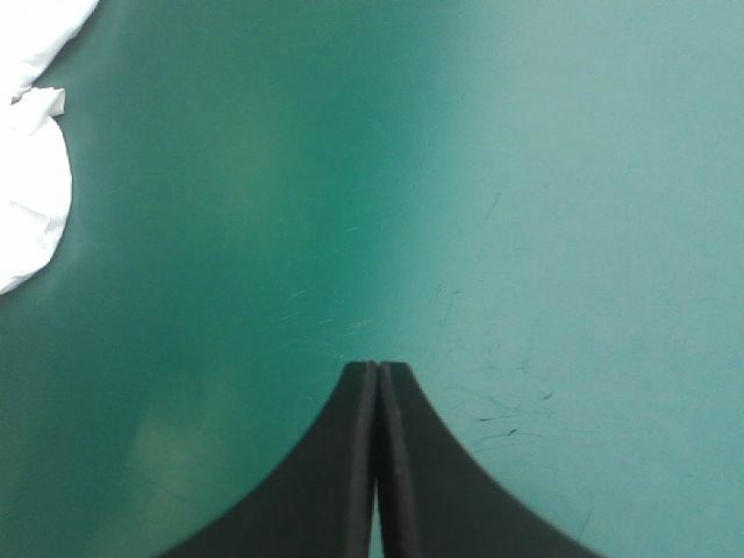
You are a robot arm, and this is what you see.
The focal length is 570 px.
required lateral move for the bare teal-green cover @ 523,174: Right
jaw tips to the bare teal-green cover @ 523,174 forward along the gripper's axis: 33.0 cm
